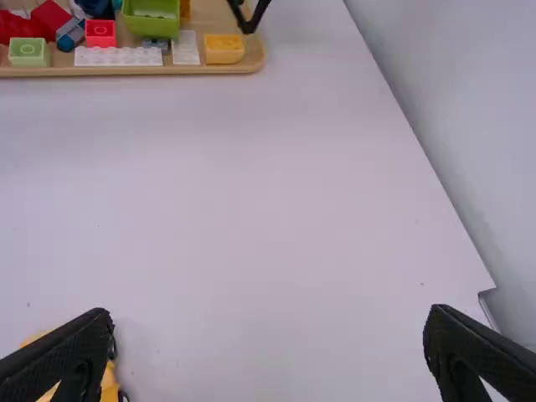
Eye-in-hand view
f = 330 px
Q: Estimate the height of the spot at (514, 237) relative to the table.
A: 27 millimetres
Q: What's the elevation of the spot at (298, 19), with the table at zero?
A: 0 millimetres
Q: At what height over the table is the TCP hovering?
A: 198 millimetres
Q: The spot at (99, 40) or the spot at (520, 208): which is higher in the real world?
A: the spot at (520, 208)
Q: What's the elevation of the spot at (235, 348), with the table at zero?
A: 0 millimetres
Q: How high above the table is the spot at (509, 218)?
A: 34 millimetres
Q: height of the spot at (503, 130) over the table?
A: 80 millimetres
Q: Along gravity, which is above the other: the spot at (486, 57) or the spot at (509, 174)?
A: the spot at (486, 57)
